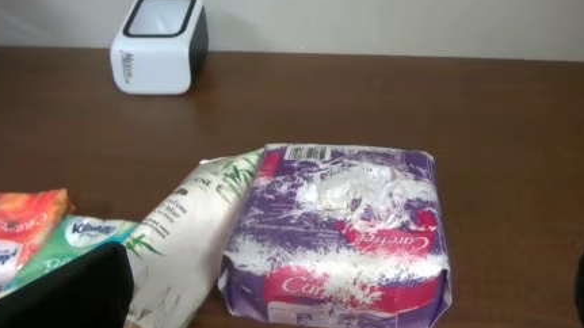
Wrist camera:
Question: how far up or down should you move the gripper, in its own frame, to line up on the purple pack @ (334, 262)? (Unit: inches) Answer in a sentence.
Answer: The TCP, moving up or down in the tool frame to center on the purple pack @ (334, 262), needs to go 4 inches down.

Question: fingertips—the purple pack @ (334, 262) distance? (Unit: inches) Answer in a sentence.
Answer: Measured from the fingertips, the purple pack @ (334, 262) is 6 inches away.

